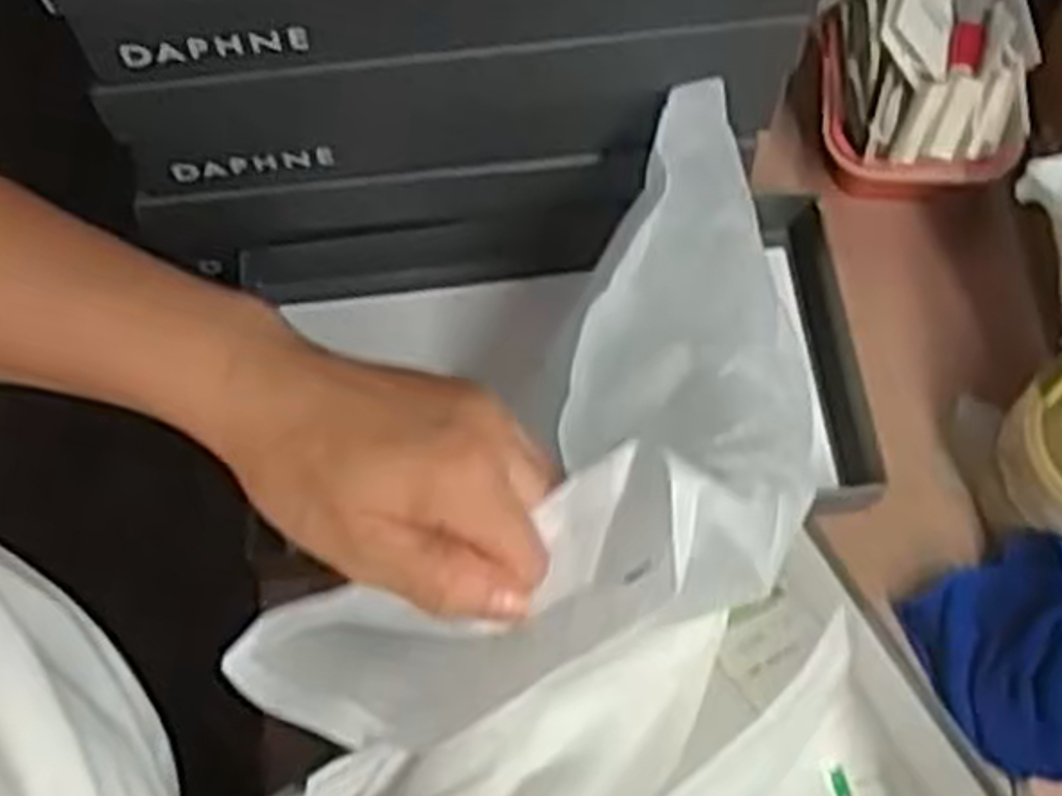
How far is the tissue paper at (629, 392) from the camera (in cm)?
51.2
